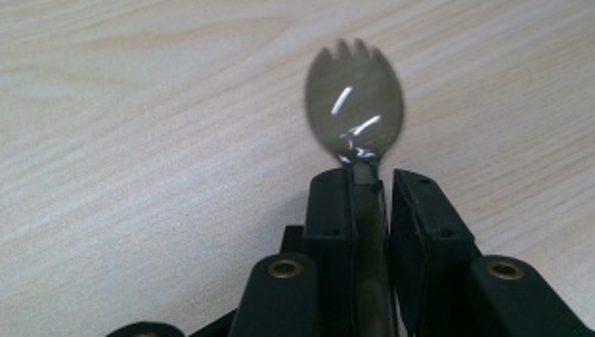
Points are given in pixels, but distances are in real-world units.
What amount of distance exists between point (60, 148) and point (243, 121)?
0.055 metres

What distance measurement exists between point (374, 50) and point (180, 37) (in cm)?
6.8

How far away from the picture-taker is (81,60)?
0.479 ft

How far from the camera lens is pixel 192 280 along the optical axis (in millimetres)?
110

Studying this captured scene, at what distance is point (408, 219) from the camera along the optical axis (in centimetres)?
8.4

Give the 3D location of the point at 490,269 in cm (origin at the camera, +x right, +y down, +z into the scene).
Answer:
(3.4, 1.7, 6.9)

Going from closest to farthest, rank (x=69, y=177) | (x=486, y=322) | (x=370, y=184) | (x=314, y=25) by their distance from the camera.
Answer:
(x=486, y=322) < (x=370, y=184) < (x=69, y=177) < (x=314, y=25)

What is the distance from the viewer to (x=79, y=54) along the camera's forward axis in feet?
0.483

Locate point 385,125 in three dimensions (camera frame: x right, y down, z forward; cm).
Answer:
(2.5, -1.2, 11.5)

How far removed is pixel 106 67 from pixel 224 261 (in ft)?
0.261

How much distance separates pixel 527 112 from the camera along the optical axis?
0.430 feet

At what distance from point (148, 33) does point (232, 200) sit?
7.2 cm

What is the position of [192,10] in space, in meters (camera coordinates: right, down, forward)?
(-0.038, -0.057, 0.156)

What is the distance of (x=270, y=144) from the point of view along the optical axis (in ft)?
0.421

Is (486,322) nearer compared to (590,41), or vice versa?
(486,322)

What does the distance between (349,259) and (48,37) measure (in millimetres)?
136

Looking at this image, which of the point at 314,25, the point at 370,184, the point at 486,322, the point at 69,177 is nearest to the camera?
the point at 486,322

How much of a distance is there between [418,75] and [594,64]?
2.55 inches

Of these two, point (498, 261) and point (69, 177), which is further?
point (69, 177)

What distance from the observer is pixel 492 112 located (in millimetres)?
131

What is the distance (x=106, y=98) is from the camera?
0.138m

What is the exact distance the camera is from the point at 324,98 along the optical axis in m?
0.122

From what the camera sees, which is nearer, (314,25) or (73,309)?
(73,309)
